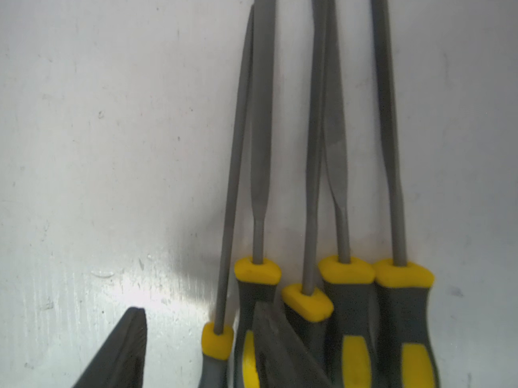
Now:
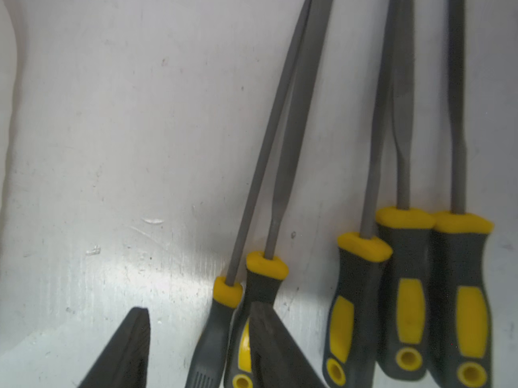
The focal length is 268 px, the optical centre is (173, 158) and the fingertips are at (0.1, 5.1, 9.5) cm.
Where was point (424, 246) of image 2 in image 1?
[367, 299]
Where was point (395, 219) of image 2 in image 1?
[335, 274]
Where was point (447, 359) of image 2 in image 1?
out of view
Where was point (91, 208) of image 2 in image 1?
[41, 263]
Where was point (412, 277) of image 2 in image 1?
[356, 334]
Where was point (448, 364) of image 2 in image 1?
out of view
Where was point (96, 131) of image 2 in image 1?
[40, 185]
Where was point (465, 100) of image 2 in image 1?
[398, 146]
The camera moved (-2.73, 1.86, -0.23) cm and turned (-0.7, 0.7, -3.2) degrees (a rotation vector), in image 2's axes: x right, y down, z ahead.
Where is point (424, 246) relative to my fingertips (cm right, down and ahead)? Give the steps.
Match in image 1: (367, 299)
Lens distortion: small
With the camera's turn undone = (367, 299) rotated by (0.7, -0.7, 3.2) degrees = (353, 304)
Disparity in x = 353 − 424 = -71 px
Pixels from centre = 353 − 173 = 180 px
Depth = (focal length × move right − pixels from centre × move ahead) ÷ disparity = (268 × (-2.73) − 180 × (-0.23)) ÷ (-71) = (-731.64 − (-41.4)) ÷ (-71) = -690.24 ÷ (-71) = 9.7 cm
Right of the camera ≈ 9.1 cm
Down from the camera ≈ 3.0 cm
Offset = (right, down, depth) − fingertips = (9.1, 3.0, 9.7) − (0.1, 5.1, 9.5) = (9.0, -2.1, 0.2) cm
If I closed now, would that point be between the fingertips? no
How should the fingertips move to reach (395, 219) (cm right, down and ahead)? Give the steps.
Match in image 1: (335, 274)
Lens distortion: small
With the camera's turn undone = (335, 274) rotated by (0.7, -0.7, 3.2) degrees = (323, 278)
Disparity in x = 323 − 395 = -72 px
Pixels from centre = 323 − 173 = 150 px
Depth = (focal length × move right − pixels from centre × move ahead) ÷ disparity = (268 × (-2.73) − 150 × (-0.23)) ÷ (-72) = (-731.64 − (-34.5)) ÷ (-72) = -697.14 ÷ (-72) = 9.7 cm
Right of the camera ≈ 8.0 cm
Down from the camera ≈ 2.0 cm
Offset = (right, down, depth) − fingertips = (8.0, 2.0, 9.7) − (0.1, 5.1, 9.5) = (7.9, -3.1, 0.2) cm
If I closed now, would that point be between the fingertips? no
